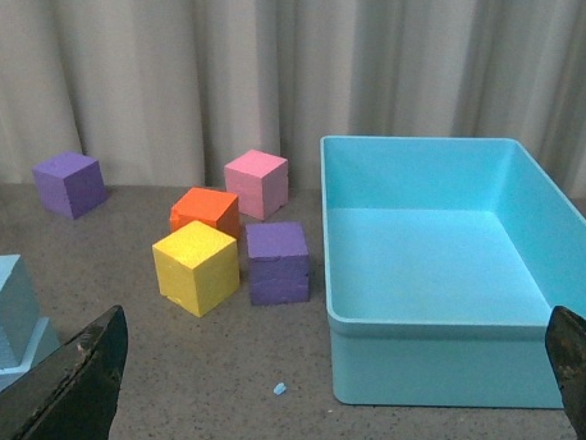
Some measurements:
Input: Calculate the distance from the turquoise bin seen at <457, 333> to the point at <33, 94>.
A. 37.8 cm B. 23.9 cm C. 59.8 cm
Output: C
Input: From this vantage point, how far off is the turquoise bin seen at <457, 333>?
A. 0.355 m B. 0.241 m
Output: A
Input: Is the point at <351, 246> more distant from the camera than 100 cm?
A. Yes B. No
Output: B
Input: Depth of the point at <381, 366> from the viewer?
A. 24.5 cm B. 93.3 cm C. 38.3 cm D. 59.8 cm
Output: C
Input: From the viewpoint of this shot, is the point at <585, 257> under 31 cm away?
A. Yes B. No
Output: B
